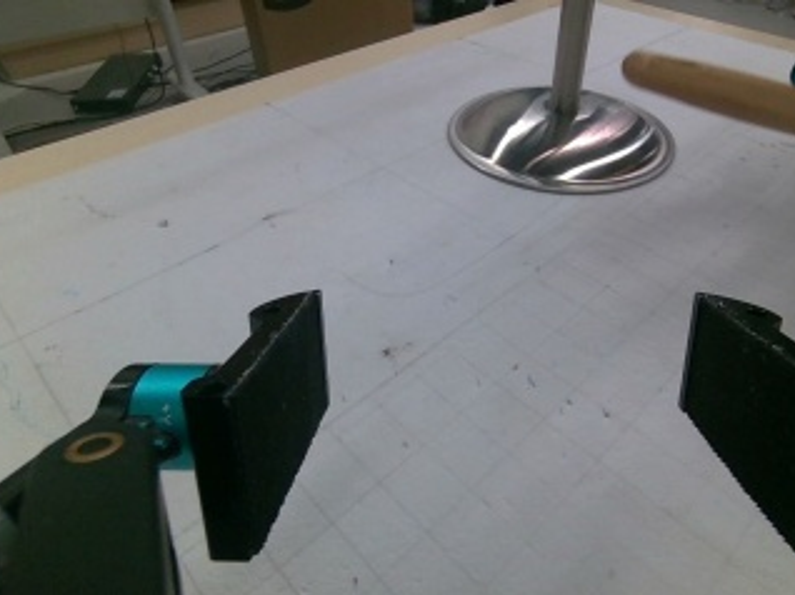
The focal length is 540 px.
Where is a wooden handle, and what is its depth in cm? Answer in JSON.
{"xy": [758, 101], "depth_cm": 23.3}
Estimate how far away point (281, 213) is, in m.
0.29
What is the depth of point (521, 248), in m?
0.28
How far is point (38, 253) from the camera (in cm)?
26.8
